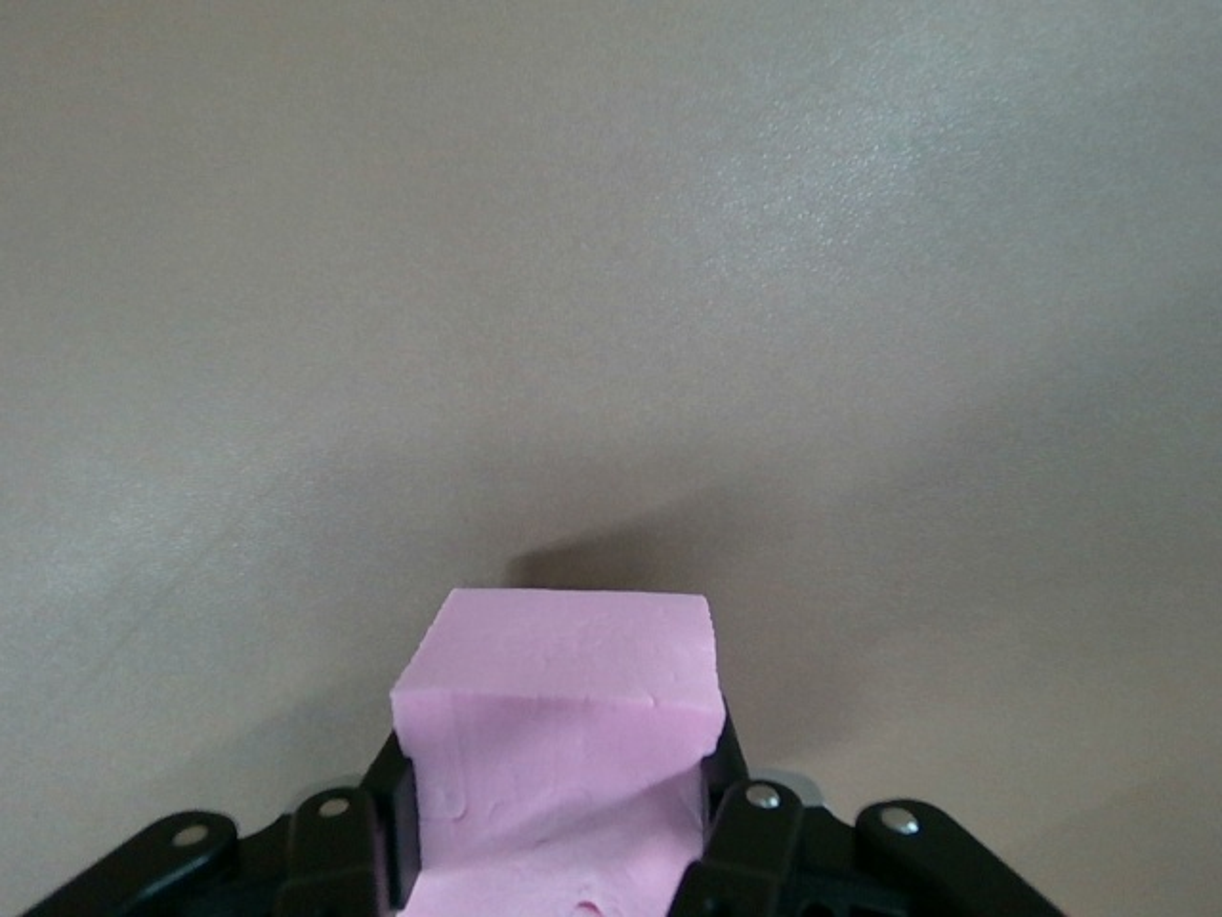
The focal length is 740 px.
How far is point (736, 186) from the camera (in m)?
0.19
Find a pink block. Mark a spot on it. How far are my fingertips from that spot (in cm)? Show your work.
Where the fingertips would meet: at (566, 730), depth: about 16.4 cm
Pink block: at (562, 715), depth: about 12.5 cm
Ahead = object depth - fingertip depth = 12.5 - 16.4 = -3.9 cm
Right of the fingertips: about 0.2 cm
Down from the fingertips: about -1.7 cm
Total distance = sqrt(ahead^2 + right^2 + down^2) = sqrt((-3.9)^2 + 0.2^2 + (-1.7)^2) = 4.3 cm
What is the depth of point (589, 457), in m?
0.20
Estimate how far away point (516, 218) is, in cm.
18.8
